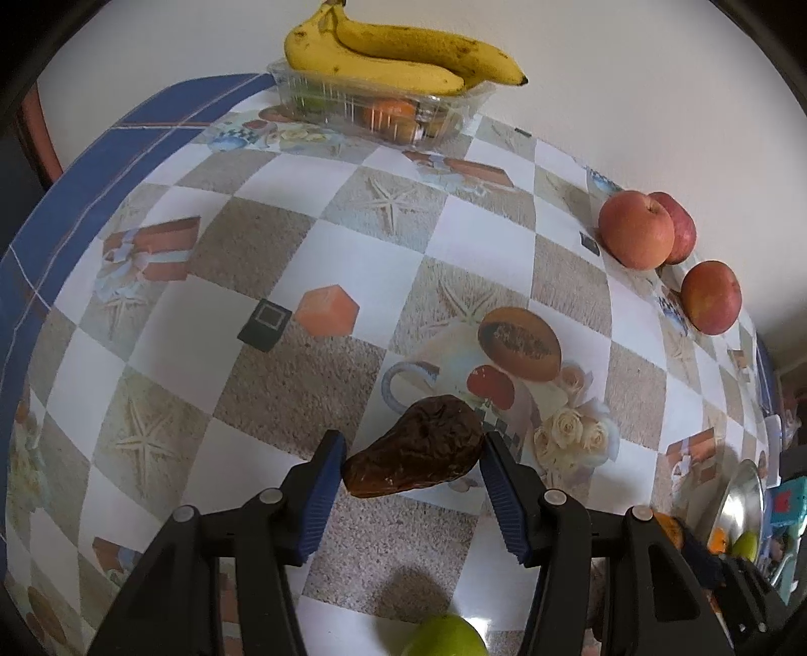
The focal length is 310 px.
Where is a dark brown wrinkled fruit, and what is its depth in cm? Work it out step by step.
Position in the image: (433, 445)
Endpoints: (343, 465), (481, 427)
Apparent size = sqrt((481 - 343)^2 + (465 - 427)^2) = 143 px
Real size ≈ 5.3 cm
Depth = focal length * real size / apparent size = 310 * 5.3 / 143 = 11.5 cm
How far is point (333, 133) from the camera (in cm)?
20.5
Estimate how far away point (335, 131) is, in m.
0.208
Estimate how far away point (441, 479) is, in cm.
10.7
